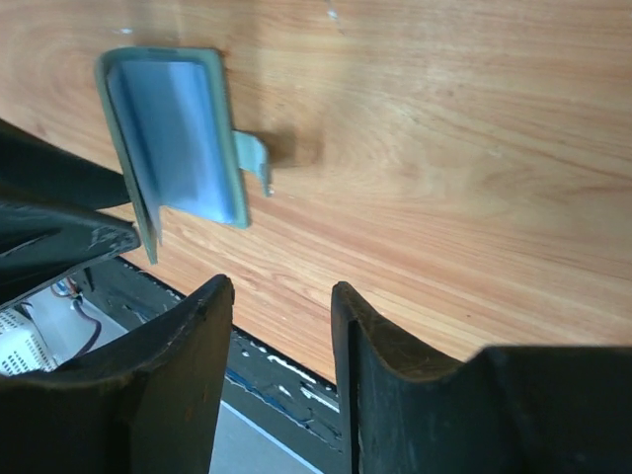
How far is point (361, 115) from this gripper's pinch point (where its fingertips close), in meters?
0.080

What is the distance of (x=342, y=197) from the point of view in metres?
0.206

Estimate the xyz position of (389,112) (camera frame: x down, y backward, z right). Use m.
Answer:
(-0.050, -0.170, 0.029)

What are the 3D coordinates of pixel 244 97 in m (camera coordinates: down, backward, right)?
(-0.070, -0.210, -0.036)

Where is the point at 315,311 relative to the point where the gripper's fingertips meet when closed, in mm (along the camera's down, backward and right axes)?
(29, -115, 12)

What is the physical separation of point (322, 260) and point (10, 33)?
1.029ft

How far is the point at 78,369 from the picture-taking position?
0.072 metres

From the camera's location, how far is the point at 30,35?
305 mm

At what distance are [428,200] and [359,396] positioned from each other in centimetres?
11.8

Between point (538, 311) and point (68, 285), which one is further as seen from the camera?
point (68, 285)

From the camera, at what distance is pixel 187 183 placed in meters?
0.258

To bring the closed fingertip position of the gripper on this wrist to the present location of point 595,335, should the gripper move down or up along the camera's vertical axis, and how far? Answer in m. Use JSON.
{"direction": "down", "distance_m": 0.020}

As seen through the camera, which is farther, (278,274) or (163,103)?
(278,274)

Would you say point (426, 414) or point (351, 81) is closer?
point (426, 414)

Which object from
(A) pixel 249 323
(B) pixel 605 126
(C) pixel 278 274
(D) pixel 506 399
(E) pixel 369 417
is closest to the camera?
(D) pixel 506 399

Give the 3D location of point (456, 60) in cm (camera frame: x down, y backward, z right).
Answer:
(-6.0, -14.6, 4.8)

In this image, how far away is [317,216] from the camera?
22.2 centimetres

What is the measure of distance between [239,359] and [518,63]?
308mm

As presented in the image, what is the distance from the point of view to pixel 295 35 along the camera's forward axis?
17.7 cm

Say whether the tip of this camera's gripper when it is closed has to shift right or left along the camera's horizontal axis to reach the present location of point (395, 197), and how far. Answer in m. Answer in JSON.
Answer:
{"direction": "right", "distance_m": 0.047}

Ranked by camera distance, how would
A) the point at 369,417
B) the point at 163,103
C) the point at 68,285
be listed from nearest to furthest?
the point at 369,417, the point at 163,103, the point at 68,285

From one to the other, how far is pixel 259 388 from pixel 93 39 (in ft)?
0.960

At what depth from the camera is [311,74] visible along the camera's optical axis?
0.596 feet

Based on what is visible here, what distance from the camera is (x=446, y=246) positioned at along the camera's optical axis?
7.29 inches

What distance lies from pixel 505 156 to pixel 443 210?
0.034 meters

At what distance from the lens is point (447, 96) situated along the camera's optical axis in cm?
15.4

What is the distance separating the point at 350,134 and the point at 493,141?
0.195 ft
